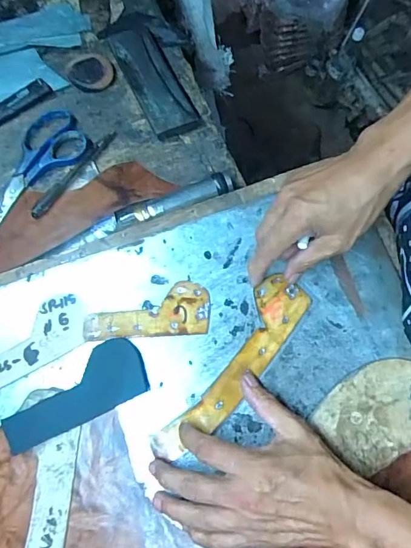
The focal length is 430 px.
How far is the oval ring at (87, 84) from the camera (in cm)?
51.3
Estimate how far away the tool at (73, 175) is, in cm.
46.8
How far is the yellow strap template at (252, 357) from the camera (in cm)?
38.9
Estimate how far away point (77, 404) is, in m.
0.380
